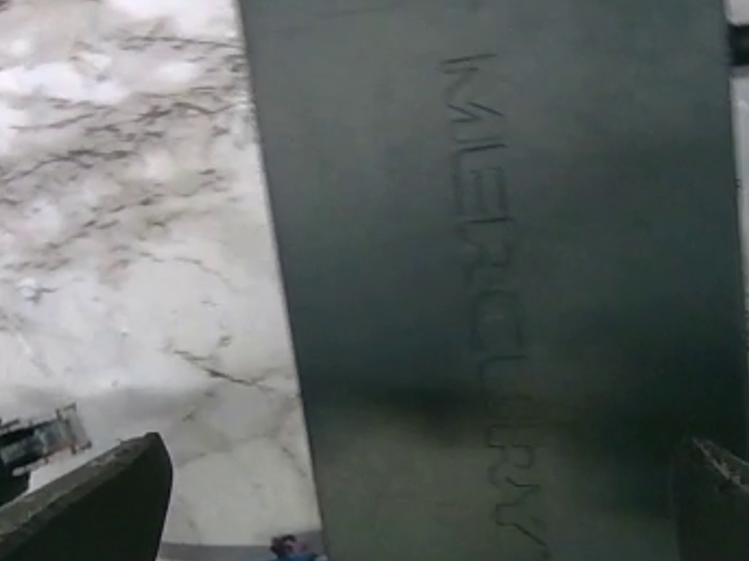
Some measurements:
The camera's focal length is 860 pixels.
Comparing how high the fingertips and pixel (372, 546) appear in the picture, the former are higher.
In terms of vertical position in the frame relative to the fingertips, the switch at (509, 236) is further up.
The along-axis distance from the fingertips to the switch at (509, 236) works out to 50 mm.
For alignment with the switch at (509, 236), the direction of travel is right.
